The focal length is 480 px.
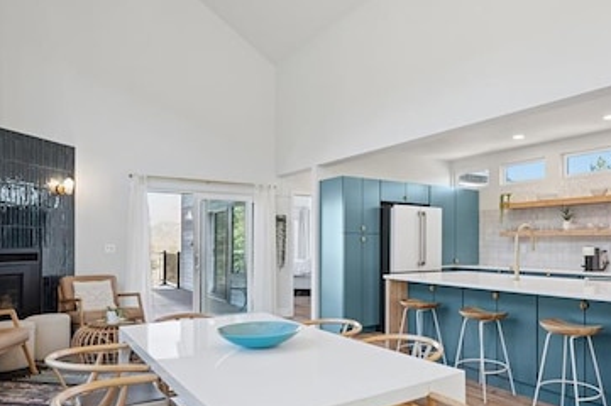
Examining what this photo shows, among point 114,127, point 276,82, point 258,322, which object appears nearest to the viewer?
point 258,322

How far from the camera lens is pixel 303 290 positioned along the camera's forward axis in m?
9.57

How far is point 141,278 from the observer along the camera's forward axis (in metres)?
6.24

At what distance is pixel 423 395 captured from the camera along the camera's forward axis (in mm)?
1491

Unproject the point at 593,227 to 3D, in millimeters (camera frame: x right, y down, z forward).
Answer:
(3456, 293, 5325)

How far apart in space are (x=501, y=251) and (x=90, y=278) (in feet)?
17.7

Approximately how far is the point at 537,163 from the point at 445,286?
316cm

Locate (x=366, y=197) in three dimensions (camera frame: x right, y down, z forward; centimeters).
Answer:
(82, -6, 611)

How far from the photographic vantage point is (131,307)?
5.90 metres

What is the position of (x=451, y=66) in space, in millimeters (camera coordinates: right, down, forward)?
(1318, -1206, 4207)

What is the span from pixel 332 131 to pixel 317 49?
3.92 feet

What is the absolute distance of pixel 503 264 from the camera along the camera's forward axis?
21.6 ft

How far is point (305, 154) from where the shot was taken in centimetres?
660

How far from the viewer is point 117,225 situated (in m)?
6.23

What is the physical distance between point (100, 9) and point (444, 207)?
5058 millimetres

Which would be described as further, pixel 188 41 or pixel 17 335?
pixel 188 41

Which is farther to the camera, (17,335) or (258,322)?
(17,335)

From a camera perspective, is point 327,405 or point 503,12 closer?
point 327,405

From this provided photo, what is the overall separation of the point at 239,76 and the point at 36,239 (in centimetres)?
341

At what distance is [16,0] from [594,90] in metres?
5.84

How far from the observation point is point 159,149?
658cm

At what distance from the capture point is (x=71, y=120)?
19.8 ft

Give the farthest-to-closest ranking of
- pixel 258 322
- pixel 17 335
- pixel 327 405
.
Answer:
pixel 17 335, pixel 258 322, pixel 327 405
